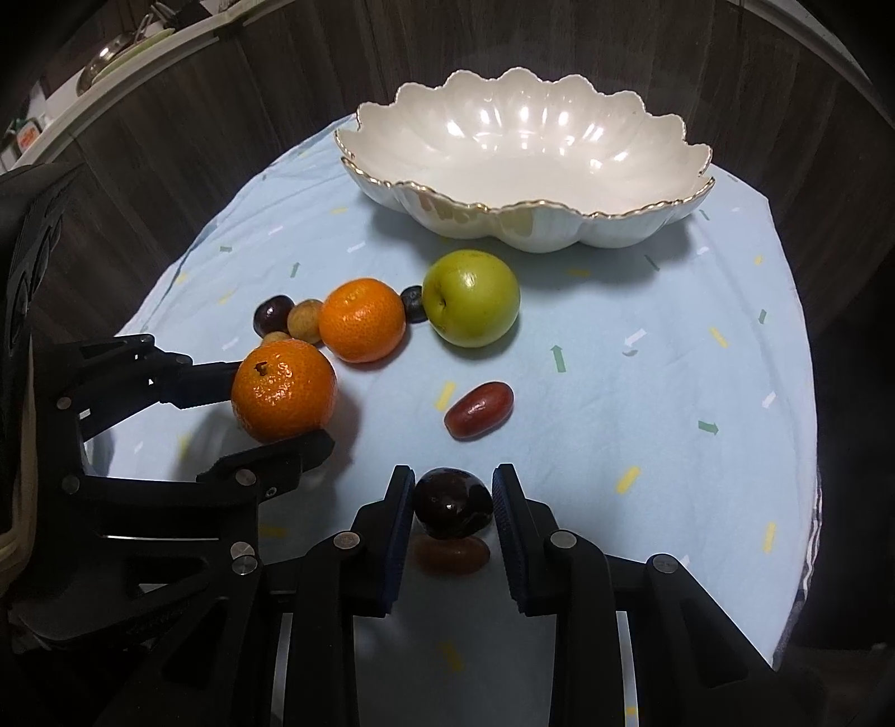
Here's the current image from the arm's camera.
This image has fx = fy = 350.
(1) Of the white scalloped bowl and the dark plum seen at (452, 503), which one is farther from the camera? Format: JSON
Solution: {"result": "white scalloped bowl"}
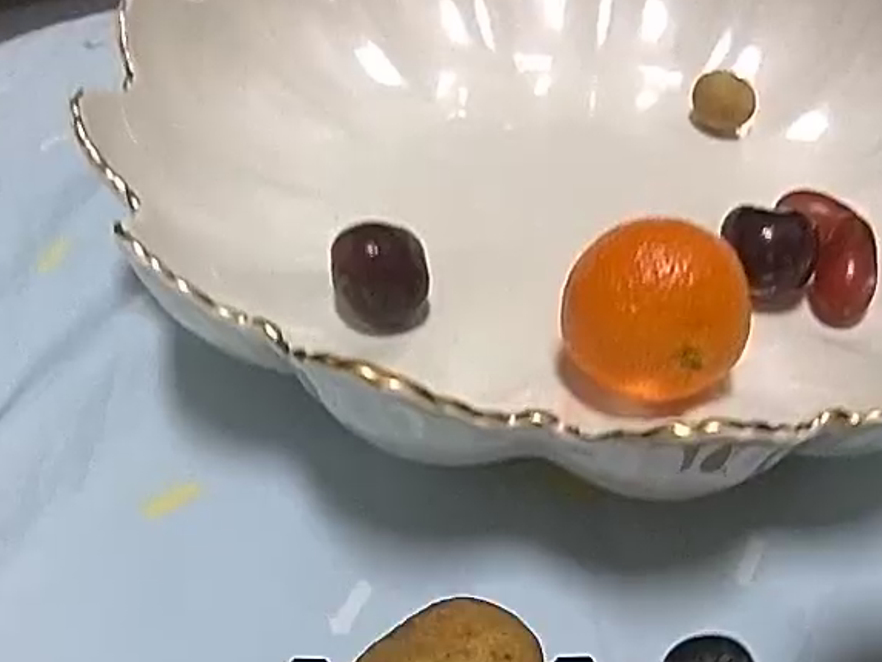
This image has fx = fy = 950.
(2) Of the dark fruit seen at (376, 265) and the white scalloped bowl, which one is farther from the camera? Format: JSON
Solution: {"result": "white scalloped bowl"}
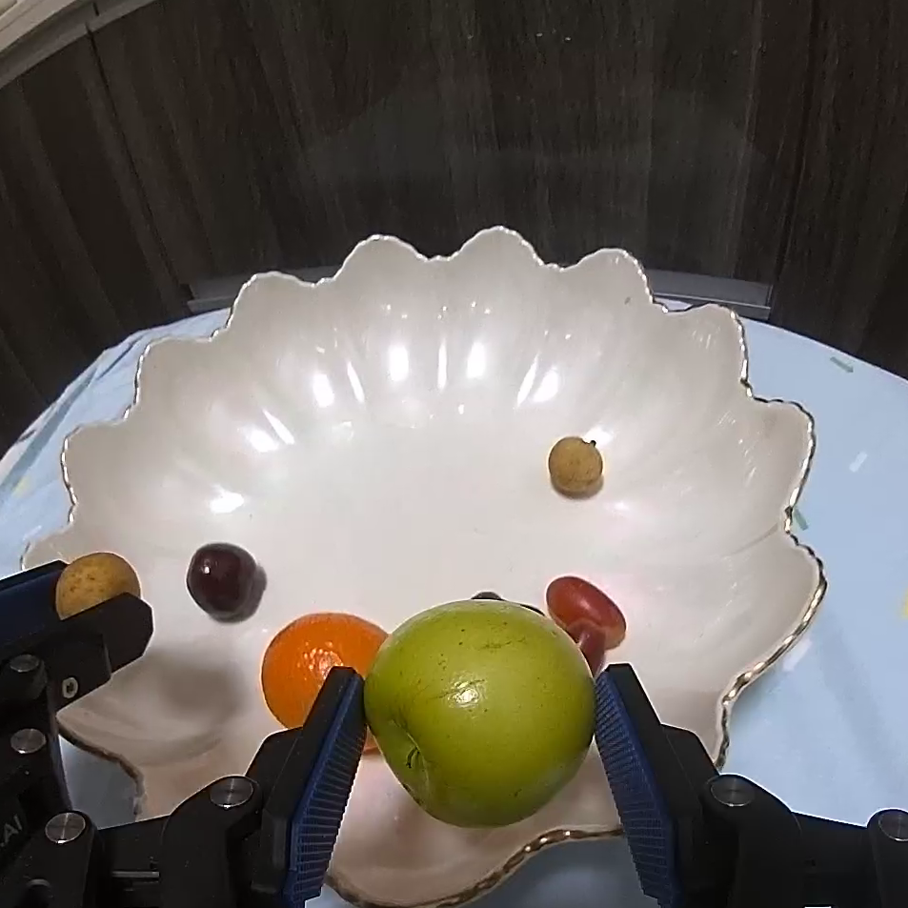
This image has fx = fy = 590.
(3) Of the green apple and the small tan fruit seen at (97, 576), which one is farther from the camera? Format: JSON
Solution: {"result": "small tan fruit"}
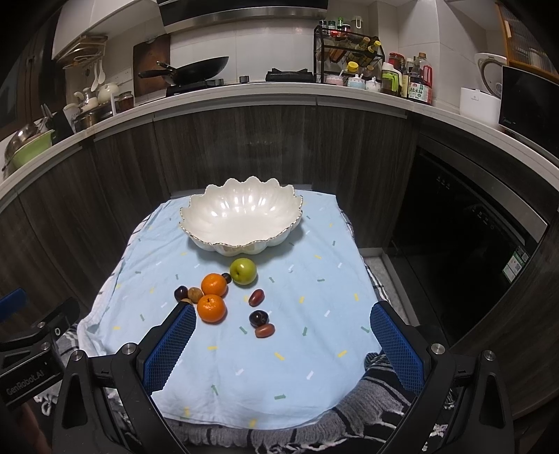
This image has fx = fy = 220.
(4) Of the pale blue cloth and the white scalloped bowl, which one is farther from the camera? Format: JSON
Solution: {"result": "white scalloped bowl"}
